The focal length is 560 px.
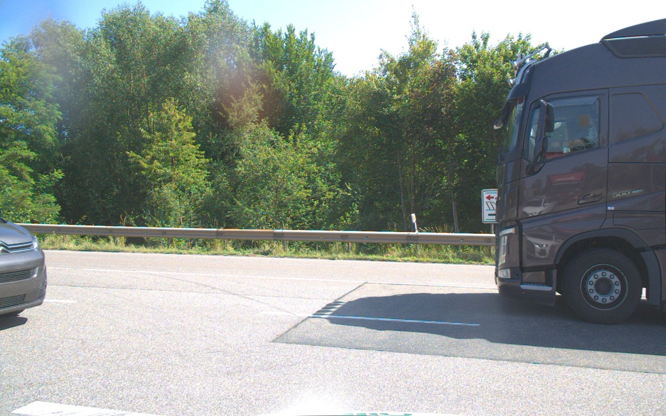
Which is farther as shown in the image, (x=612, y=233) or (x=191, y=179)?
(x=191, y=179)

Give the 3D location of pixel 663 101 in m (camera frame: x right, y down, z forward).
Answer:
(4.23, -1.29, 7.29)

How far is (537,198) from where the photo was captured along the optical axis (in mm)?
7681

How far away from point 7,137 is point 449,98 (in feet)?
83.7

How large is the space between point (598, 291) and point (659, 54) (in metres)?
3.07

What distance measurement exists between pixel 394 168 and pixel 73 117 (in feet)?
77.0

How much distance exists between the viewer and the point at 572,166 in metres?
7.55

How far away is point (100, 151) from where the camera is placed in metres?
36.5

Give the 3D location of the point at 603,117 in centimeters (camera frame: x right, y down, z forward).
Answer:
(354, -111, 748)

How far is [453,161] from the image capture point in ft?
65.7

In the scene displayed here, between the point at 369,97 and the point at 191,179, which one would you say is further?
the point at 191,179

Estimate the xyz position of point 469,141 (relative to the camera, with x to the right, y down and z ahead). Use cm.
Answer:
(488, -224, 2090)

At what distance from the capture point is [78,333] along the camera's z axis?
6.62 m

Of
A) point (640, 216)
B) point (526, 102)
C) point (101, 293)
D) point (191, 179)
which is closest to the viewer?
point (640, 216)

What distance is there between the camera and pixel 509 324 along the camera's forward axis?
23.7ft

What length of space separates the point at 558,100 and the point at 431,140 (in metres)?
13.2

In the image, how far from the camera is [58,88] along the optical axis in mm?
34523

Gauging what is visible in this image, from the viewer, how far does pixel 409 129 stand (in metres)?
19.9

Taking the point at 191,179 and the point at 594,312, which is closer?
the point at 594,312

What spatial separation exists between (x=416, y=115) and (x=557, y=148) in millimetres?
12570

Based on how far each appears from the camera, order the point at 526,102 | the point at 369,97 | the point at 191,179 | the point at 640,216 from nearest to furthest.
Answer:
the point at 640,216 < the point at 526,102 < the point at 369,97 < the point at 191,179

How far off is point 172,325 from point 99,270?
21.6 ft

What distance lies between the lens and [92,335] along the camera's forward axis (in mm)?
6617
